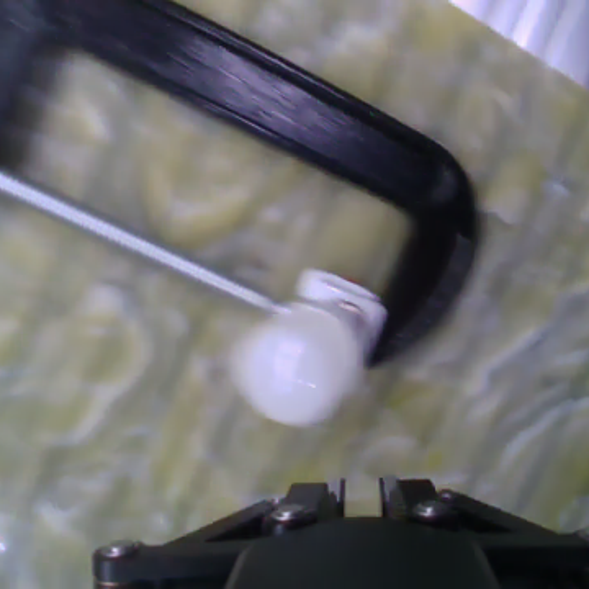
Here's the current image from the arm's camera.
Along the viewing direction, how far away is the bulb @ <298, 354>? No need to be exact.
Maybe 33 cm.

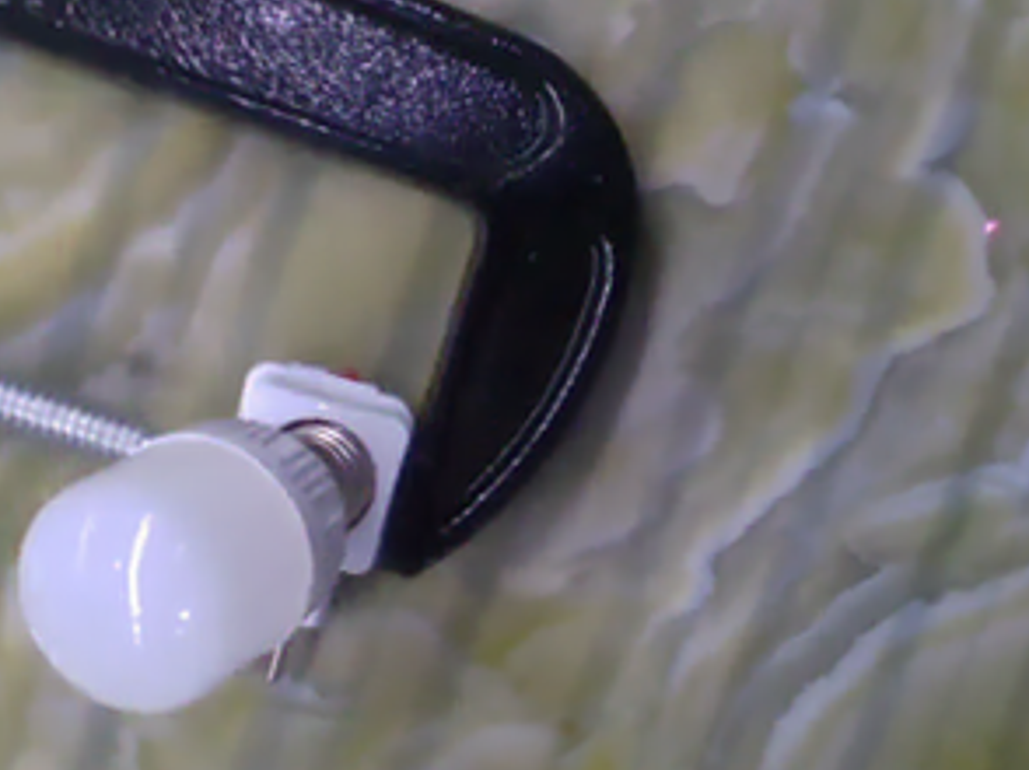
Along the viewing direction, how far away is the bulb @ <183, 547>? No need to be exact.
Maybe 30 cm.

